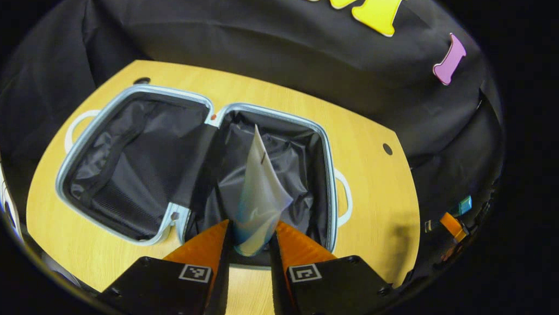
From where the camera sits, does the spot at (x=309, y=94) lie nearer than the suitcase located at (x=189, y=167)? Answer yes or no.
no
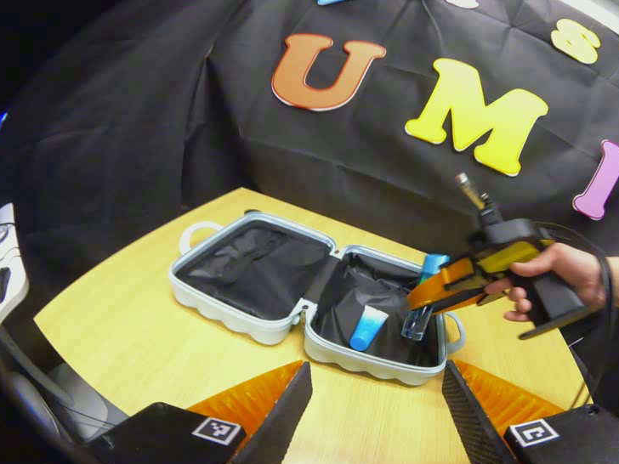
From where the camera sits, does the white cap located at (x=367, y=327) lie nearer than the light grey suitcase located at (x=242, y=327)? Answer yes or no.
no
